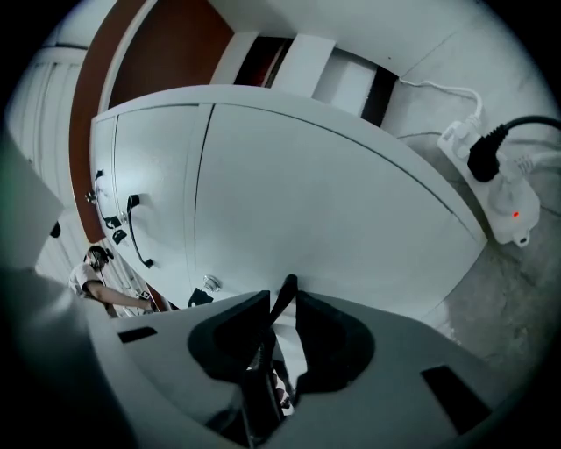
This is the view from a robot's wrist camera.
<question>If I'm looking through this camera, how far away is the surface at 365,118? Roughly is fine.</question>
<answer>About 39 centimetres from the camera.</answer>
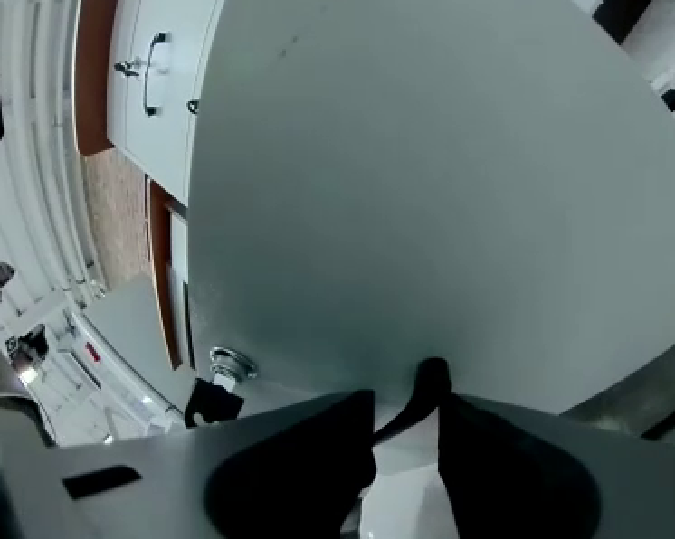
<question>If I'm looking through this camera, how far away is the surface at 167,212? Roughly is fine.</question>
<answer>About 67 centimetres from the camera.</answer>
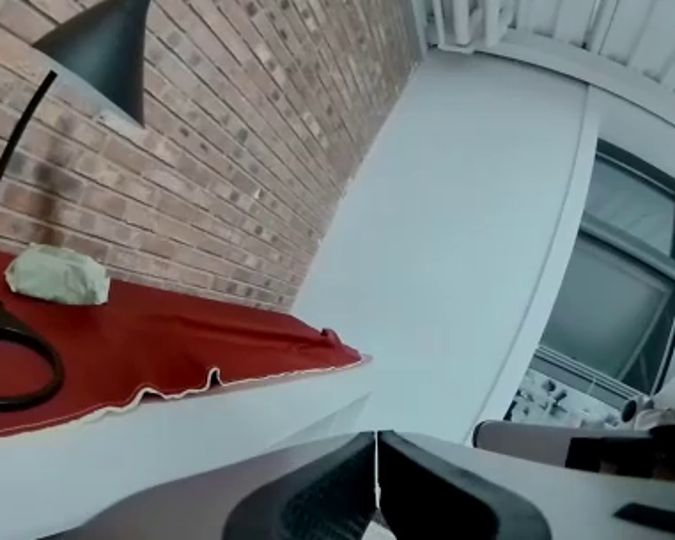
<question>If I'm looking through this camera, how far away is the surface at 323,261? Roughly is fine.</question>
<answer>About 136 centimetres from the camera.</answer>
